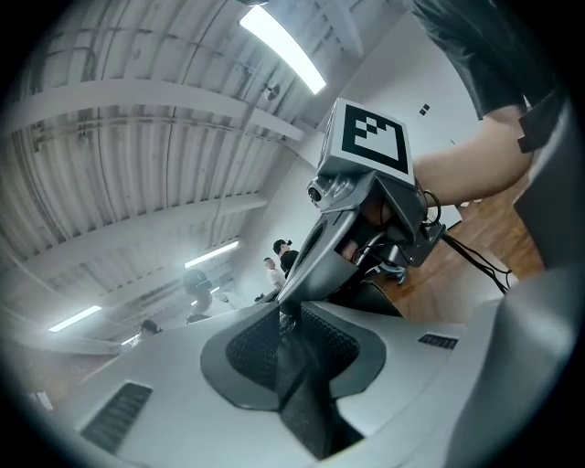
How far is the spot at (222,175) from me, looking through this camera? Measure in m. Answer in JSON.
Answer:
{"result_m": 2.1}
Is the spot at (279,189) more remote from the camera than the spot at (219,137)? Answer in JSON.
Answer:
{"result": true}
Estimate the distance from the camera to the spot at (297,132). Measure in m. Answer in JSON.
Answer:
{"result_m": 2.2}
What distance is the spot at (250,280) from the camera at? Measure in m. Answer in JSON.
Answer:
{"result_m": 4.5}
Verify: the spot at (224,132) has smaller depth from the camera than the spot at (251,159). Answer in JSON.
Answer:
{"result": true}
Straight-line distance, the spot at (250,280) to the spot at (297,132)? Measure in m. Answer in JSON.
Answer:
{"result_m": 4.4}
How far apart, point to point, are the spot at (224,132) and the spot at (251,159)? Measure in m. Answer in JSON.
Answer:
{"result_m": 0.9}
